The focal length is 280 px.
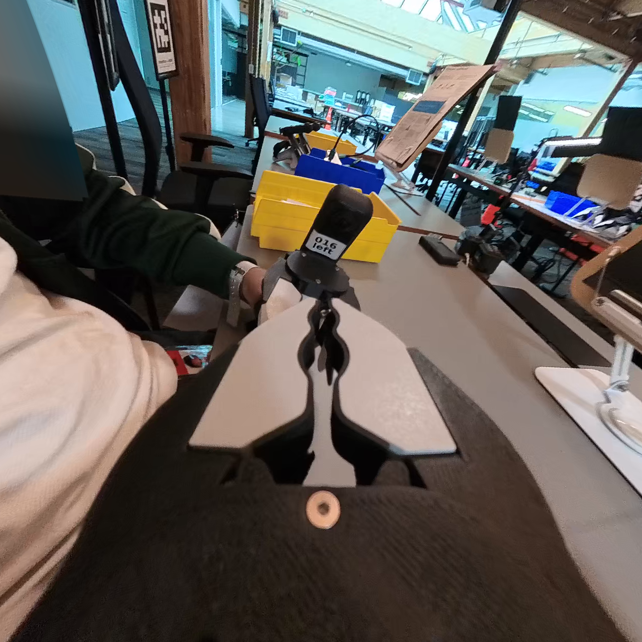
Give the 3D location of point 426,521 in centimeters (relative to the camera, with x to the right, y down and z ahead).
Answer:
(1.9, 3.5, 5.0)

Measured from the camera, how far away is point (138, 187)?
2.448m

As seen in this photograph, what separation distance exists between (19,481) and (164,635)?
0.794 ft

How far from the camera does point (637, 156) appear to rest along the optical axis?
135.9cm

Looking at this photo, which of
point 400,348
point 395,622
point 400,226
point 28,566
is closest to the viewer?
point 395,622

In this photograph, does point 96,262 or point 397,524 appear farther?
point 96,262

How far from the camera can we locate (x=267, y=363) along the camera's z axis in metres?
0.089

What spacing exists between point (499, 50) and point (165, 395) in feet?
6.174

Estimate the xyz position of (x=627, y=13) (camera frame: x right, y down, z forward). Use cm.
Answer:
(488.5, -489.6, 426.3)

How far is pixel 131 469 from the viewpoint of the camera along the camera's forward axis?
0.199 feet

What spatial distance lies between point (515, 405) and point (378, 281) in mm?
307

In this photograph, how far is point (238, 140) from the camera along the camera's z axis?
4909mm

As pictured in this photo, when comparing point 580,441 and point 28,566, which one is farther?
point 580,441

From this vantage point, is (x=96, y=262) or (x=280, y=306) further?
(x=96, y=262)

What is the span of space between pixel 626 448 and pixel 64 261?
713 millimetres

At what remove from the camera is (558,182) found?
2.839 meters

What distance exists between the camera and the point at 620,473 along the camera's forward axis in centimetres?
32.6

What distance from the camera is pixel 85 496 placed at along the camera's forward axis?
0.217m

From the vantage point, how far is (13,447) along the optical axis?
0.192 m

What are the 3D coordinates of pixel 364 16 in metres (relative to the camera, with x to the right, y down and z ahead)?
(0.780, -5.385, 4.805)

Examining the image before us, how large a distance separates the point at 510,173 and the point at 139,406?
3384 millimetres

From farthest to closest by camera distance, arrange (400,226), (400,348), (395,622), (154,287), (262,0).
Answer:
(262,0), (154,287), (400,226), (400,348), (395,622)

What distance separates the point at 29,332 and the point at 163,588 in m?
0.286
